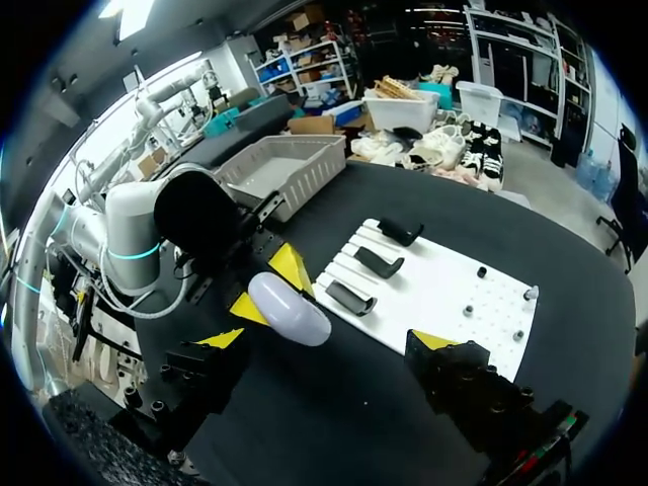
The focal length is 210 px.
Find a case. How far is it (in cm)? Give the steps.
Position in the image: (290, 309)
Endpoints: (273, 328), (301, 294)
Apparent span = √((301 − 273)² + (328 − 294)²) = 44 px
Actual span ≈ 2.5 cm
Distance from the camera = focal length × actual span / apparent span = 210 × 2.5 / 44 = 11.9 cm
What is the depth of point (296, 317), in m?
0.11
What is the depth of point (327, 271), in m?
0.31
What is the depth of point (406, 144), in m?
0.83
